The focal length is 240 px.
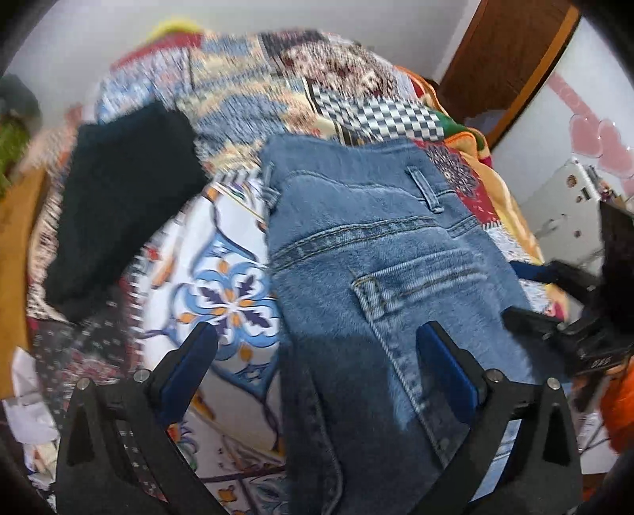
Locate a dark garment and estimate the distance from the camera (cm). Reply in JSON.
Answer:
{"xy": [123, 197], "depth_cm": 18.9}

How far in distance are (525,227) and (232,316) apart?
1.649ft

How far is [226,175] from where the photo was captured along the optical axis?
18.6 centimetres

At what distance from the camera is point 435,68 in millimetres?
1559

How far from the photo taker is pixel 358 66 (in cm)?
35.7

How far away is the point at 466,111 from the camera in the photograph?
1478 millimetres

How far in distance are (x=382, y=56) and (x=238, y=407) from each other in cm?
209.2

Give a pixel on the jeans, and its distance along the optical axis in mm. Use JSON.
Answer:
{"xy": [368, 277], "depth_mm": 117}

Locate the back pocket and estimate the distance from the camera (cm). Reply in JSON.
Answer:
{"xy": [396, 293], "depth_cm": 11.4}

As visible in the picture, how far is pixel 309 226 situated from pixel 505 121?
1427 mm

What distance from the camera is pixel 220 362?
4.81 inches

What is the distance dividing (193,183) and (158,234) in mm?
55

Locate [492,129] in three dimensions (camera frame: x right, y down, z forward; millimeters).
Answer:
(980, -709, 966)

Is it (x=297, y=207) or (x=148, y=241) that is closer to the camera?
(x=297, y=207)

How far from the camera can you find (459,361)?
7.0 cm

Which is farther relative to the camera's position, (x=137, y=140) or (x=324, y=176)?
(x=137, y=140)

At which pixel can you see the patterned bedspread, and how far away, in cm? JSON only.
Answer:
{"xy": [221, 293], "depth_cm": 14.7}

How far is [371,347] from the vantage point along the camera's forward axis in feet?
0.344

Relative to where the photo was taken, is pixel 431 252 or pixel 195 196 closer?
pixel 431 252

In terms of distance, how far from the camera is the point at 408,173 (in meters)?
0.194

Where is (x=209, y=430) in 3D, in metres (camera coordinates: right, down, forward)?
(-0.061, 0.099, 0.101)
